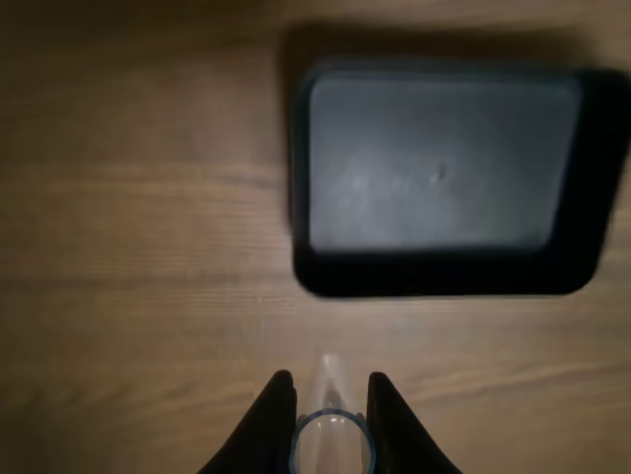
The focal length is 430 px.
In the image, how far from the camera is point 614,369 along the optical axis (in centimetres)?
33.1

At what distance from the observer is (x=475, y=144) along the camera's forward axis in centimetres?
26.0

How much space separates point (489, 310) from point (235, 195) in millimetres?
197

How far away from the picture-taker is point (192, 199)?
26.9 centimetres

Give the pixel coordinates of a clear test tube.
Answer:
(331, 435)

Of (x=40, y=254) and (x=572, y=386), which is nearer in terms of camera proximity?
(x=40, y=254)

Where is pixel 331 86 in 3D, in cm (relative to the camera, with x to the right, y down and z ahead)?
(1.0, -8.7, 24.5)

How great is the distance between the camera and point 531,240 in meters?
0.284

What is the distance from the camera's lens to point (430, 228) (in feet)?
0.914

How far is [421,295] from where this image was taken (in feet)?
0.921

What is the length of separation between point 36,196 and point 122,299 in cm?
8.3

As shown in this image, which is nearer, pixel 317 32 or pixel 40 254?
pixel 317 32

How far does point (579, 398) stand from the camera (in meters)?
0.340

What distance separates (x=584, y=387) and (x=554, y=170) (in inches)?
7.50

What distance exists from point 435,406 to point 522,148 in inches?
8.18

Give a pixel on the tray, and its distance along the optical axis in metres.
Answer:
(444, 171), 0.266 metres

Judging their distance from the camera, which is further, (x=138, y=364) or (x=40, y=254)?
(x=138, y=364)

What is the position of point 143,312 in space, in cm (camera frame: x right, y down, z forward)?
(-11.8, 5.2, 29.6)

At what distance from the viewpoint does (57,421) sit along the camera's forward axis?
12.88 inches
